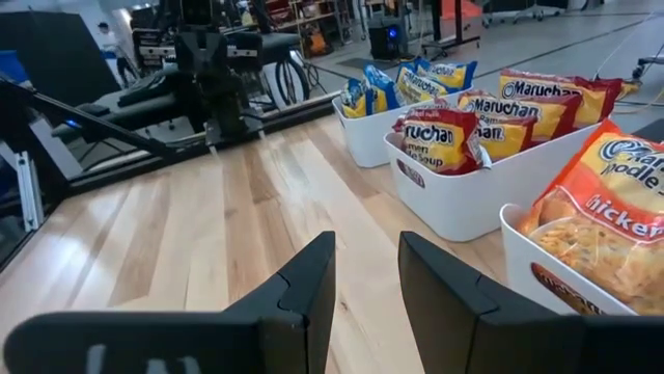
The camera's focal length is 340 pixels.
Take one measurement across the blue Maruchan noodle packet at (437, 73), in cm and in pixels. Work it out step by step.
Actual size ≈ 8.9 cm
Edge pixels: (417, 72), (472, 76)
Size in pixels = sqrt((472 - 417)^2 + (76 - 72)^2) = 55 px
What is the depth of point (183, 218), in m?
0.496
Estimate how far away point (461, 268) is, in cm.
7.7
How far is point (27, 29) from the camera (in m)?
2.888
